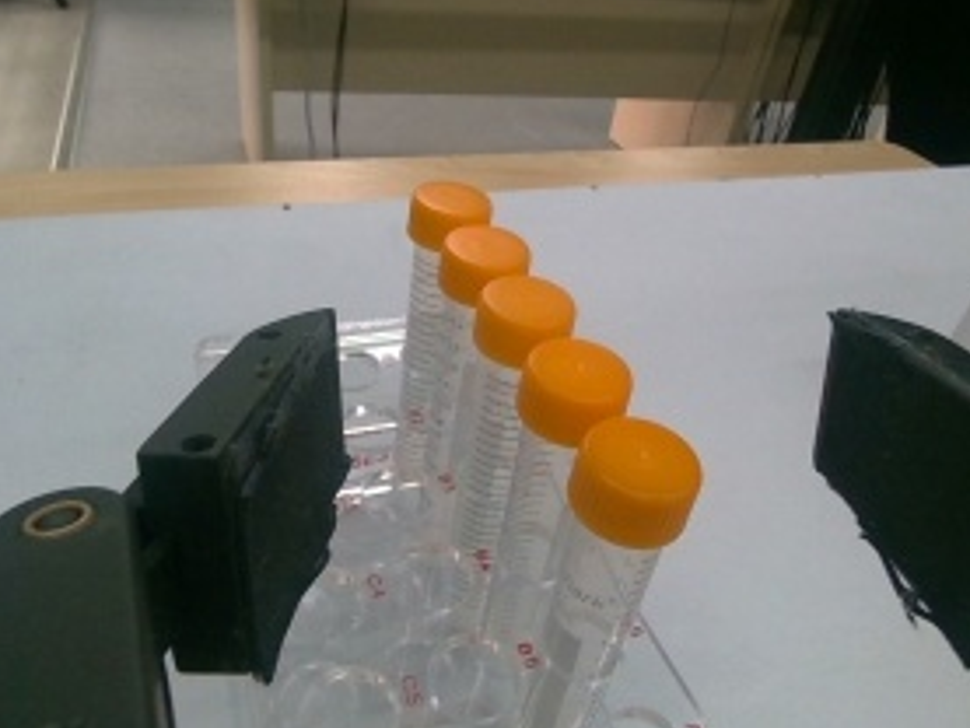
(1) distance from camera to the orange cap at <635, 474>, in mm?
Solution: 121
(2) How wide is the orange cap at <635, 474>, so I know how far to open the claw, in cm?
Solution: 1.9
